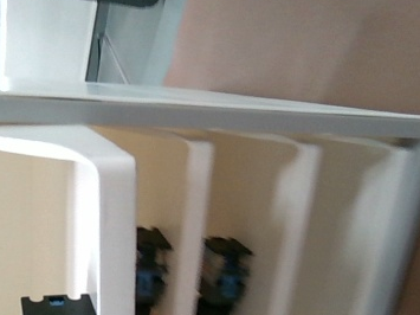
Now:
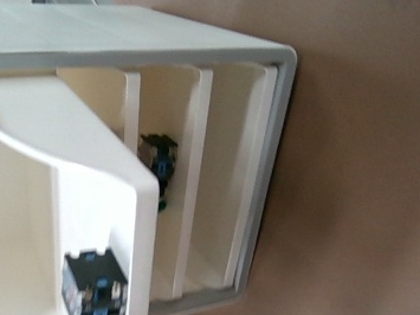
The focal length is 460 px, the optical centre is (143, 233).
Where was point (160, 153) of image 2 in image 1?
[227, 264]
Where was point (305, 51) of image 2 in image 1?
out of view
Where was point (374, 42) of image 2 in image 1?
out of view
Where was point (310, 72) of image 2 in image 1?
out of view
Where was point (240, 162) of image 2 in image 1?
[344, 281]
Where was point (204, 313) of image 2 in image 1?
out of view
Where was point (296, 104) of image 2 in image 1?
out of view
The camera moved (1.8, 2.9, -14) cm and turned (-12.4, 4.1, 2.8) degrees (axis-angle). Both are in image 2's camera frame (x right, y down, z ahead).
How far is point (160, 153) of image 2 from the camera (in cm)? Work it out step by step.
Same point in image 1: (227, 264)
Lens distortion: small
Without the rotation = (227, 264) rotated by (12.4, -4.1, -2.8) degrees = (193, 161)
Shift in x = 193 - 160 = 33 px
Pixels from centre = 193 - 143 = 50 px
Depth = (focal length * move right - pixels from centre * move ahead) / shift = (460 * 1.8 - 50 * (-14)) / 33 = (828 - (-700)) / 33 = 1528 / 33 = 46.3 cm
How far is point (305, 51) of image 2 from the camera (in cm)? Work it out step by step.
Same point in image 1: out of view, so can't triangulate
Depth ~ 40.4 cm
